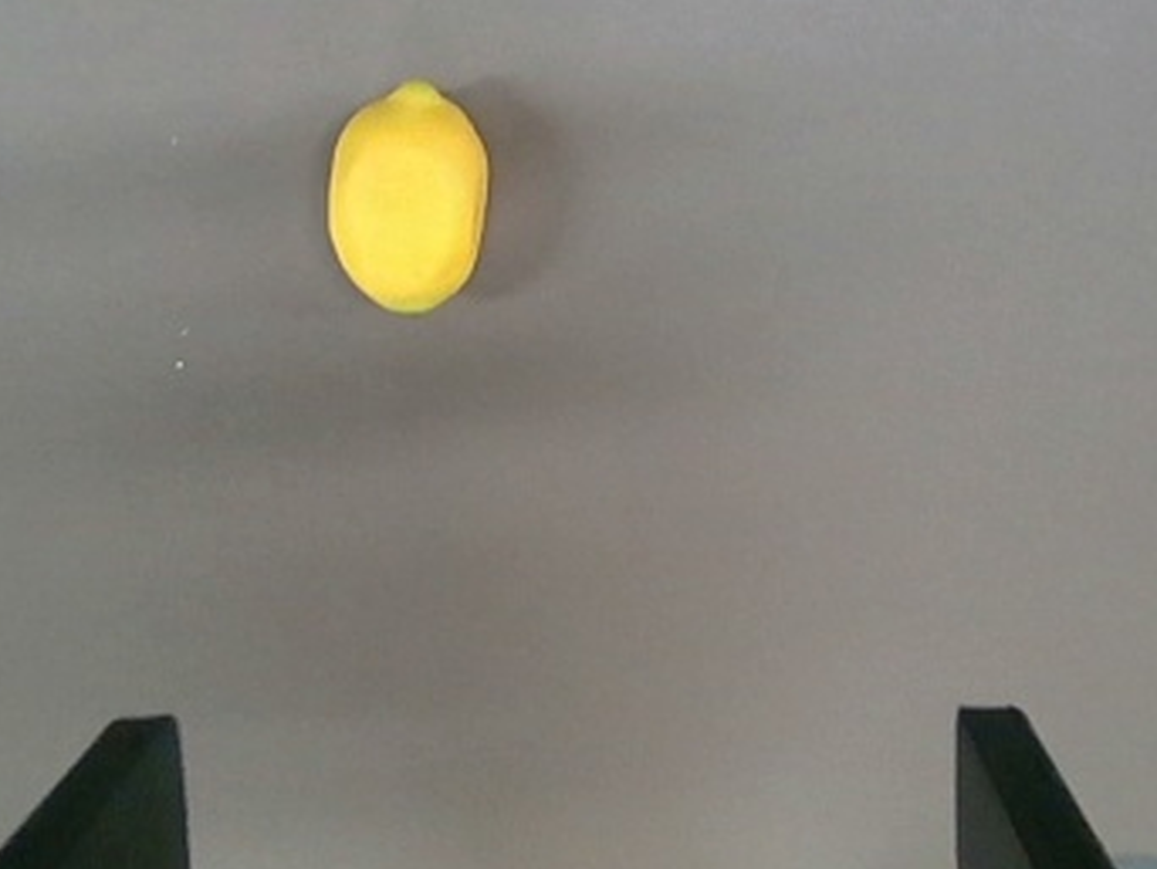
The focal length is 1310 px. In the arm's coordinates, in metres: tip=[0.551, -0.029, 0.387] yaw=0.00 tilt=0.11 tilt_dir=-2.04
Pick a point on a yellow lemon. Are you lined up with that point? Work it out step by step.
Yellow lemon: pixel (414, 170)
Going straight down, the gripper lands at: (668, 204)
Error right in the image ≈ -0.094 m
Error up in the image ≈ 0.021 m
Image right, in the arm's axes = (cos(yaw), sin(yaw)) = (cos(0.00), sin(0.00)) = (1.000, 0.000)
Image up, in the arm's axes = (-sin(yaw), cos(yaw)) = (0.000, 1.000)
Move = error right × image right + error up × image up = -0.094 × (1.000, 0.000) + 0.021 × (0.000, 1.000) = (-0.094, 0.021) m
New position = tip + move = (0.551, -0.029) + (-0.094, 0.021) = (0.457, -0.008) m
Distance to move = √((-0.094)² + 0.021²) = 0.096 m
Lined up (within 0.02 m)? 0.096 ≥ 0.02, so no
